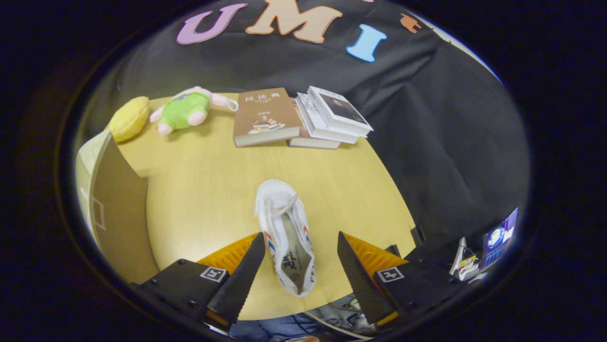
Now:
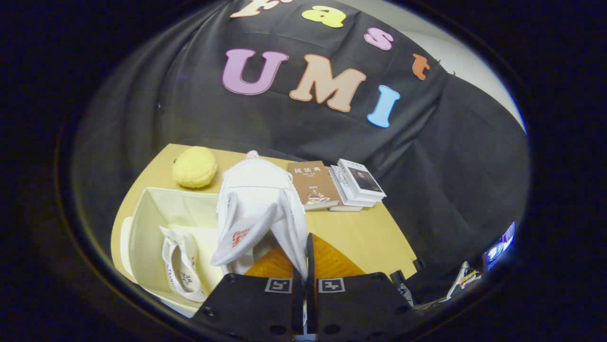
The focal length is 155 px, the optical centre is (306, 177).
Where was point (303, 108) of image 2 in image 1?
[264, 42]
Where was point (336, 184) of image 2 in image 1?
[301, 111]
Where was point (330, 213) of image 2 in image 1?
[291, 150]
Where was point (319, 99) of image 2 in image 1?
[283, 31]
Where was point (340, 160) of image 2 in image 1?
[310, 88]
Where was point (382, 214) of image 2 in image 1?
[368, 157]
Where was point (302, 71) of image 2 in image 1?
[261, 10]
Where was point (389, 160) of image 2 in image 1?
[376, 98]
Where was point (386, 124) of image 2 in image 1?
[370, 59]
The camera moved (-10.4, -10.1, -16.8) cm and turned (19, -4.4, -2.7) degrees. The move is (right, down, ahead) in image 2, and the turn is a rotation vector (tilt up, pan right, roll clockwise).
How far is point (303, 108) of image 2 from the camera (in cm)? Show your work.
Same point in image 1: (264, 42)
Lens distortion: too large to triangulate
Depth by eye: about 77.9 cm
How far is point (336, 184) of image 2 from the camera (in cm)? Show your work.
Same point in image 1: (301, 111)
Lens distortion: too large to triangulate
Depth by eye: about 69.6 cm
